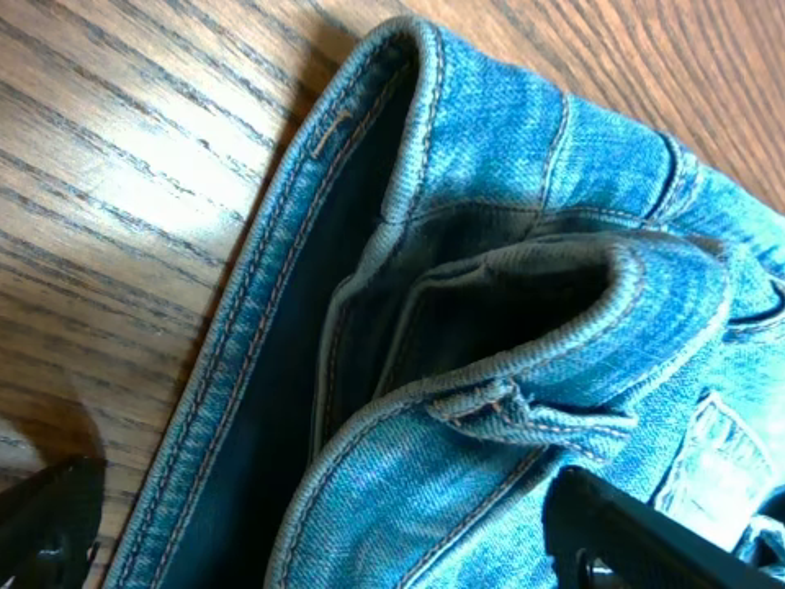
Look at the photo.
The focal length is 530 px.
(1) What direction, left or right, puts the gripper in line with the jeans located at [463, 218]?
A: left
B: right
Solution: B
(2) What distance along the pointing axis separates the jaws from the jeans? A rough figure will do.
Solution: 20 mm
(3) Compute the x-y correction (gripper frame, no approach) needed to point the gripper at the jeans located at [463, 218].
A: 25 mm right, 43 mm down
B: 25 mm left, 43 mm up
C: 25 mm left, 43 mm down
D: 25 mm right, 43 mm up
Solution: D
